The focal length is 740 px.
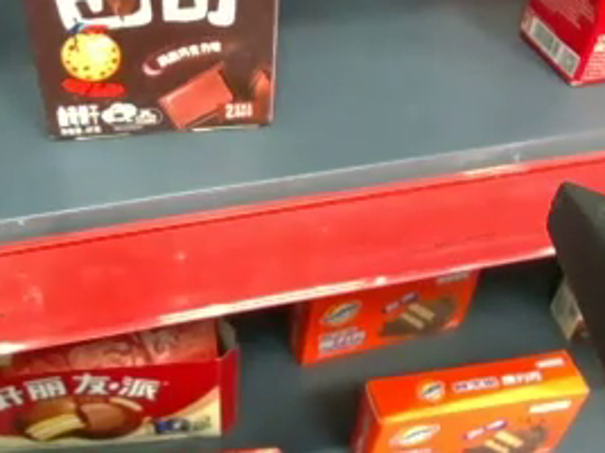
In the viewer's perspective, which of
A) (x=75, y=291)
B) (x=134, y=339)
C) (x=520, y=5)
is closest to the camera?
(x=75, y=291)

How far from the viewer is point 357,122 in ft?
1.003

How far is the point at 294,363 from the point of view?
2.272ft

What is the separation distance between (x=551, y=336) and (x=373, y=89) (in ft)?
1.680

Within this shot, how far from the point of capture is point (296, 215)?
0.900ft

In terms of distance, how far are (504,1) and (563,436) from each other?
0.409m

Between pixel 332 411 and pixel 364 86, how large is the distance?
1.352 ft

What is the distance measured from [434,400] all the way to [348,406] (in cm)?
10.8

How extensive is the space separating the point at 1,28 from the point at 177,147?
0.132 metres

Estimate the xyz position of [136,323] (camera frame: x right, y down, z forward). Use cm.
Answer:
(-6.1, 3.6, 26.6)

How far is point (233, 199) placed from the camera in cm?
27.5

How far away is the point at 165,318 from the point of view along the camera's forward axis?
0.882 ft

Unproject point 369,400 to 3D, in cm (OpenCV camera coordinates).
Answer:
(5.1, 13.7, 58.9)

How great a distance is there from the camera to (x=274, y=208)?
0.271 meters

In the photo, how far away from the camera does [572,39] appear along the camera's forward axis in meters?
0.328

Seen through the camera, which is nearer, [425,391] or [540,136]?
[540,136]

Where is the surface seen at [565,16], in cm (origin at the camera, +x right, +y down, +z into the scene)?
(11.2, -9.1, 33.0)

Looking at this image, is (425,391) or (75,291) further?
(425,391)

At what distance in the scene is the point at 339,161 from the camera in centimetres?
28.7

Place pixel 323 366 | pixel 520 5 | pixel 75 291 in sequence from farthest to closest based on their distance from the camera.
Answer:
1. pixel 323 366
2. pixel 520 5
3. pixel 75 291

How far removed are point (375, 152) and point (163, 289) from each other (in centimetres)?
9.9

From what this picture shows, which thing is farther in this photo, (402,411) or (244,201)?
(402,411)

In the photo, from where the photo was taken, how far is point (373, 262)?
0.288m
